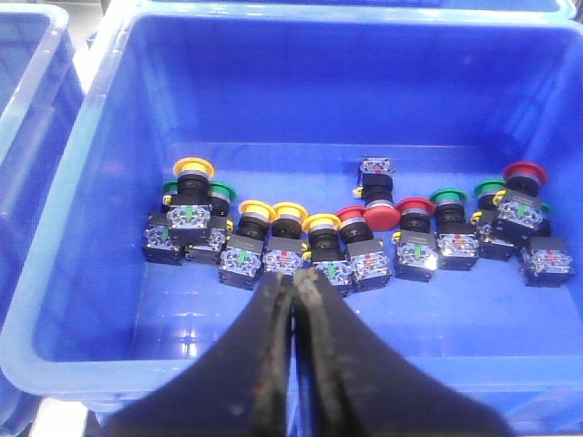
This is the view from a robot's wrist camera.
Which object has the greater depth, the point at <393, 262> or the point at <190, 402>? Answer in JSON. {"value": "point at <393, 262>"}
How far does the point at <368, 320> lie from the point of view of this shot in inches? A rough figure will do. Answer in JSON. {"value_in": 16}
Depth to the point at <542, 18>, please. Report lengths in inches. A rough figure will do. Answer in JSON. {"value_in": 16}
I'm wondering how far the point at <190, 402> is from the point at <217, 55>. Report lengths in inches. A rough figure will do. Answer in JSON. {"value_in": 16}
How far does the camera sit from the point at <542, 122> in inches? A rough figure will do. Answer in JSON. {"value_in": 18}
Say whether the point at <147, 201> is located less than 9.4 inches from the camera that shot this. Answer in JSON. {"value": false}
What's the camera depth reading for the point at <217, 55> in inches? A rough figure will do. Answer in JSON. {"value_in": 17}
